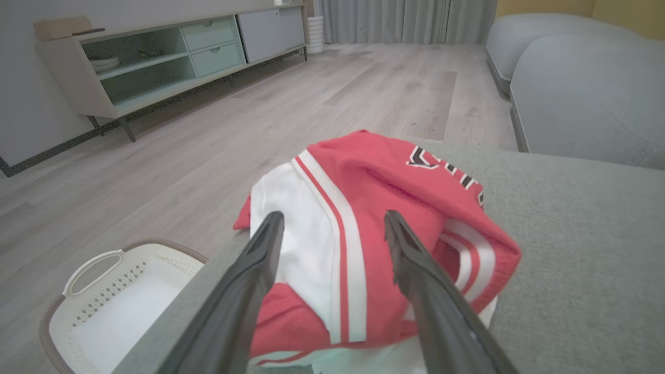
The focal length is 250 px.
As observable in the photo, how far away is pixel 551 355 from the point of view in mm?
121

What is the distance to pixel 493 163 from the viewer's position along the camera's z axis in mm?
265

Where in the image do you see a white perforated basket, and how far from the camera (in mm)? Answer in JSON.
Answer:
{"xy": [120, 301], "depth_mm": 501}

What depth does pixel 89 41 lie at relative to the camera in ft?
3.535

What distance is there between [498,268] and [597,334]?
0.078 m

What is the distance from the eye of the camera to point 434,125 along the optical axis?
120.3 centimetres

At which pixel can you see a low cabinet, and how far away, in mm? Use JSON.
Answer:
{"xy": [172, 57], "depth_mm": 1410}

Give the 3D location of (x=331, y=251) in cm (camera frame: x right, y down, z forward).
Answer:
(-0.1, 2.8, 13.7)

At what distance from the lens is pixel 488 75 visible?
1797 mm

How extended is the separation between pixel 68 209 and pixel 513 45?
2.138 metres

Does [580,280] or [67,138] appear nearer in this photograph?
[580,280]

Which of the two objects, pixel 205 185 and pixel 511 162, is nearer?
pixel 511 162

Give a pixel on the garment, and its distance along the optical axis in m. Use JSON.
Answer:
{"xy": [374, 224], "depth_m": 0.138}

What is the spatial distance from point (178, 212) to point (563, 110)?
1.133 m

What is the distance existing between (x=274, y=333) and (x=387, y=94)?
1.690 m

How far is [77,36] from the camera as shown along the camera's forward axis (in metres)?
1.015

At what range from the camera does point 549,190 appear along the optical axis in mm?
221

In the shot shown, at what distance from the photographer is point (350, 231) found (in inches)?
5.54

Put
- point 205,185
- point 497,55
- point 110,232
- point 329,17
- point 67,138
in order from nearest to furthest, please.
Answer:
point 110,232, point 205,185, point 67,138, point 497,55, point 329,17

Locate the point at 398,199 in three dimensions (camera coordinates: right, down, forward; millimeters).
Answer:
(36, 0, 140)
